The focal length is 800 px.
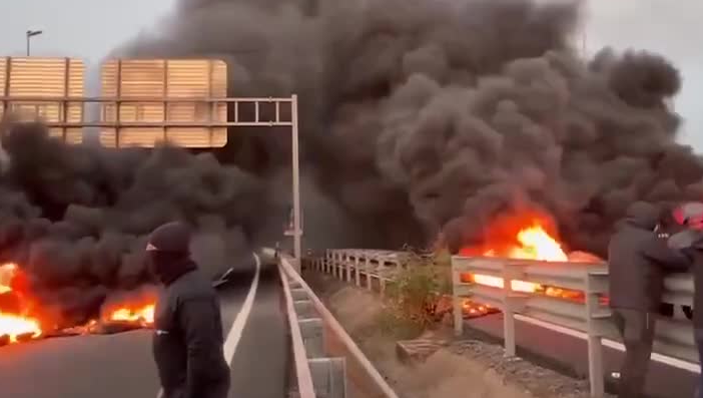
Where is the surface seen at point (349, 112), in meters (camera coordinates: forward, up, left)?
(39.50, 4.28, 0.08)

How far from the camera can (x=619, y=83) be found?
34829mm

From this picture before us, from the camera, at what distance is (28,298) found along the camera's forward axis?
17195 millimetres

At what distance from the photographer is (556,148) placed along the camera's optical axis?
2999 centimetres

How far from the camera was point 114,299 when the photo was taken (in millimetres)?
19331

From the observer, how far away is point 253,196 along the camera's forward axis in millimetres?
35126

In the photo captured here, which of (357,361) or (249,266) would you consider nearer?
(357,361)

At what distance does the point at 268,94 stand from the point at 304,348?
29255 millimetres

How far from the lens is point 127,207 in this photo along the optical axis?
2680 cm

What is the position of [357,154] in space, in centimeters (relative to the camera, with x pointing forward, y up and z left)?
(3773, 209, -26)

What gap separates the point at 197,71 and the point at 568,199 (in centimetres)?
1439

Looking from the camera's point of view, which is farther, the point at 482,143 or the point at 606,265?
the point at 482,143

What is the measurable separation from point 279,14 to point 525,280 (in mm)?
32300

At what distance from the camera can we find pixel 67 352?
12.9 meters

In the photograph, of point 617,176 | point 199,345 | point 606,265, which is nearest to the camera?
point 199,345

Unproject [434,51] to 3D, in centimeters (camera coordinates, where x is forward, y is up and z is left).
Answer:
(3551, 657, -369)

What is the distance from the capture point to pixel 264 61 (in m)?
34.9

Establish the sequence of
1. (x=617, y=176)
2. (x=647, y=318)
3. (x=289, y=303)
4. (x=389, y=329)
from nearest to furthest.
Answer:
(x=647, y=318)
(x=289, y=303)
(x=389, y=329)
(x=617, y=176)

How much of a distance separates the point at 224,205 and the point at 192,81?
7.38 metres

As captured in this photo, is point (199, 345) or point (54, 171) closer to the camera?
point (199, 345)

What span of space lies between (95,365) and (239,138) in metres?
27.0

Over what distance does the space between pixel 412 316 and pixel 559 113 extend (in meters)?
20.8

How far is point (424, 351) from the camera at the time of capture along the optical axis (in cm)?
981
